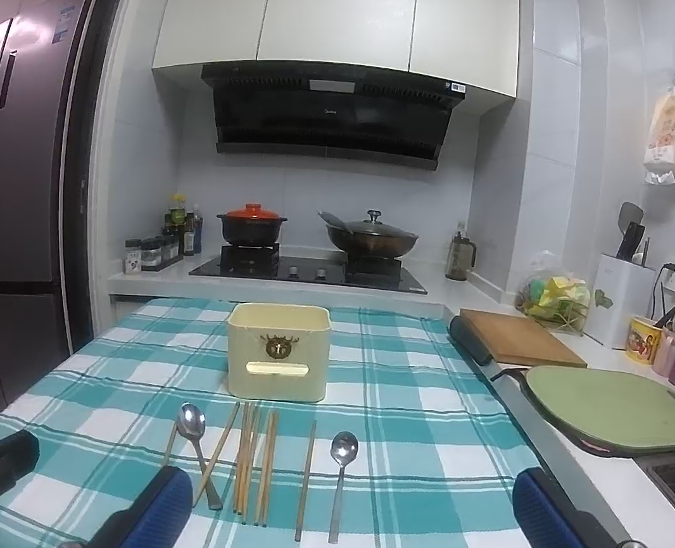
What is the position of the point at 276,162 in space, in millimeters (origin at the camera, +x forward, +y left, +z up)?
(1586, 254, 475)

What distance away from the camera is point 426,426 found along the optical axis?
1.816ft

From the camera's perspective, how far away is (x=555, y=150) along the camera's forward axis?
108.8 centimetres

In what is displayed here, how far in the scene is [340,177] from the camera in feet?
5.248

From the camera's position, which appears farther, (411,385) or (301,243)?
(301,243)

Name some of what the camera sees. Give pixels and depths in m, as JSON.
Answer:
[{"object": "wok", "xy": [372, 235], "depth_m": 1.240}, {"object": "teal checked tablecloth", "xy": [408, 435], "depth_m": 0.528}, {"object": "stove", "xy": [307, 273], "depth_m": 1.281}, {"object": "red-lidded pot", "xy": [251, 223], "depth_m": 1.290}, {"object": "cream utensil holder box", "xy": [278, 352], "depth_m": 0.576}]

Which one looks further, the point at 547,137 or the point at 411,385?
the point at 547,137

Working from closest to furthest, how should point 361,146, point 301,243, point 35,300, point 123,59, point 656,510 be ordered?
point 656,510 < point 123,59 < point 35,300 < point 361,146 < point 301,243

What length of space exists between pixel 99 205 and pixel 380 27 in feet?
3.416

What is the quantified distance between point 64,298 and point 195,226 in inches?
25.26

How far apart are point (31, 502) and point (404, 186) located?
1588mm

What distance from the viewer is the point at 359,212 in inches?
64.17

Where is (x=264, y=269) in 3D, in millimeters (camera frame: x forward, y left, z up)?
(1277, 241, 17)

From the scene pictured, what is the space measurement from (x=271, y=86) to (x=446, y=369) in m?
1.138

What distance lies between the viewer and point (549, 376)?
597mm

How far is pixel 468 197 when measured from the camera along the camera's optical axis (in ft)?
5.277

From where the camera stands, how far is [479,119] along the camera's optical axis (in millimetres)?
1544

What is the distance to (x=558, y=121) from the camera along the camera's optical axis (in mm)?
1069
